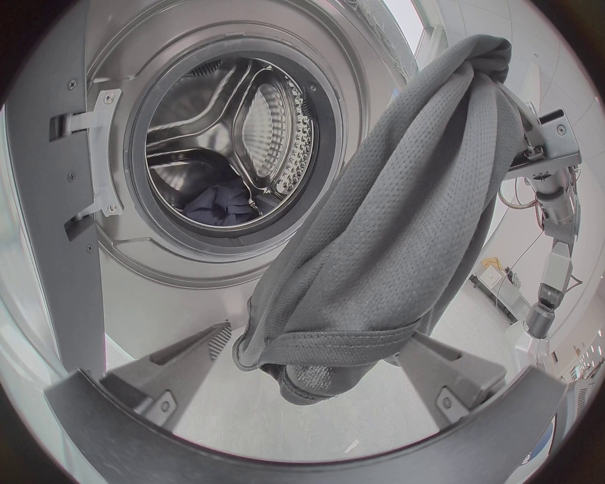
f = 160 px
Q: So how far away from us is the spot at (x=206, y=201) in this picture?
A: Approximately 35.2cm.
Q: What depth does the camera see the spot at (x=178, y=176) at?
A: Approximately 35.9cm.
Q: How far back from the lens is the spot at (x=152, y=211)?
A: Approximately 14.6cm.
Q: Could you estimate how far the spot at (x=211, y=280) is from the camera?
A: Approximately 26.9cm.
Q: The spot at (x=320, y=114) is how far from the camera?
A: Approximately 23.3cm.
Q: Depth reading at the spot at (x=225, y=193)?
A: Approximately 36.4cm.
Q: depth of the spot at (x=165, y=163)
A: Approximately 32.0cm.
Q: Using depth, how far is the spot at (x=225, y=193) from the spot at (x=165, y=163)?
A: Approximately 19.3cm.
